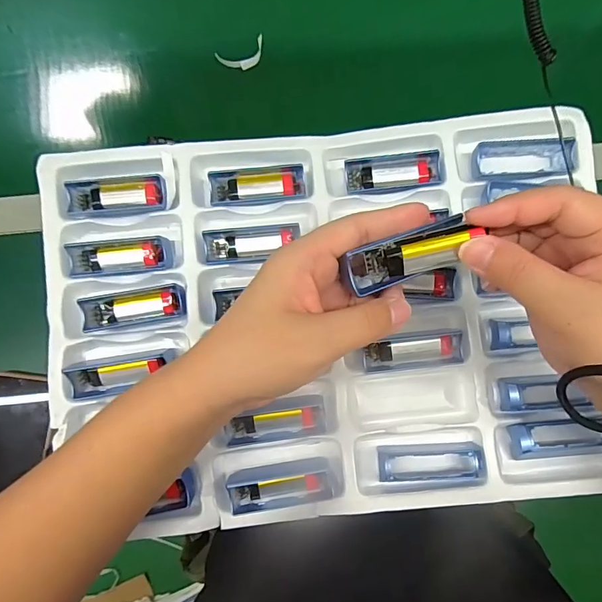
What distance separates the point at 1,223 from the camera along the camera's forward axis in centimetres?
52.5

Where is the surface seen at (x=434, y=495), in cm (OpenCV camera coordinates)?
(10.4, 15.0, 30.9)

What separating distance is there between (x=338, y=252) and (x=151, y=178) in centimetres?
21.1

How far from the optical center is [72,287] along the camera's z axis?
14.44 inches

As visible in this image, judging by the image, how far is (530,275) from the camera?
203 millimetres

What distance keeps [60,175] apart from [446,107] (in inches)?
20.29

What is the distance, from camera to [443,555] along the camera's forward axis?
0.279m

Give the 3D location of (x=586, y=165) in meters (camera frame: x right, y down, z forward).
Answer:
(0.239, -0.112, 0.339)

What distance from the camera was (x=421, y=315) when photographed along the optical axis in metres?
0.337

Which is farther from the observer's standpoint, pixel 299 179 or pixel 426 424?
pixel 299 179

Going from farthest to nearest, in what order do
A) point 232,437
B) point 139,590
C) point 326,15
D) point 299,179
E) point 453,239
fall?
1. point 139,590
2. point 326,15
3. point 299,179
4. point 232,437
5. point 453,239

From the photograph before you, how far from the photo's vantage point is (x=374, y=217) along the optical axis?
9.38 inches

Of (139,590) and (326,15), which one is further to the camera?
(139,590)

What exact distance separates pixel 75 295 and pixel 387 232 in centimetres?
26.7

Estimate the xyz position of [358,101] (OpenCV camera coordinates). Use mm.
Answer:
(90, -295, 645)

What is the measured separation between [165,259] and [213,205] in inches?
2.34

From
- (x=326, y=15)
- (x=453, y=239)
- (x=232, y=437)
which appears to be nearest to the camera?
(x=453, y=239)

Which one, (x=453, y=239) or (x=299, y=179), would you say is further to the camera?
(x=299, y=179)

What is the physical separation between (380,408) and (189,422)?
0.557ft

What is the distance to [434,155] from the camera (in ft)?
1.154

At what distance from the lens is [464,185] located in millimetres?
345

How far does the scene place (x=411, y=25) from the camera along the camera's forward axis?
58.8 cm

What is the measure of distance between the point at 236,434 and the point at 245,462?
1.12 inches
